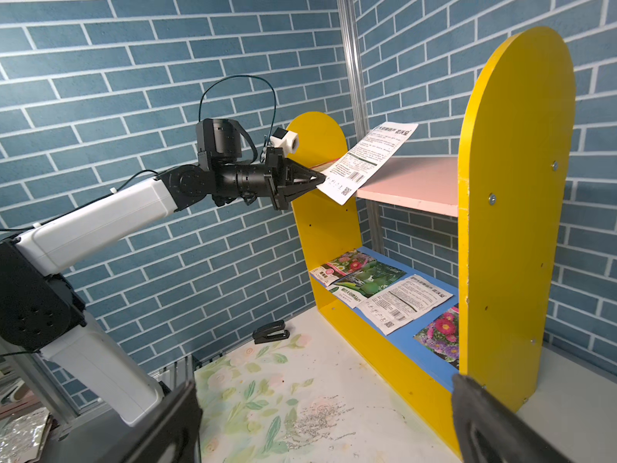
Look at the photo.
**Question:** How far away from the viewer does the surface at (518, 87) sit in cm? No need to be exact. Just the number.
**Answer:** 25

**Question:** I'd like the distance from the camera to the surface at (267, 418). In cm, please. No need to be exact. Just the number.
**Answer:** 55

**Question:** What depth does the camera see the surface at (554, 311) at in cm? No need to be exact. Just the number.
**Answer:** 53

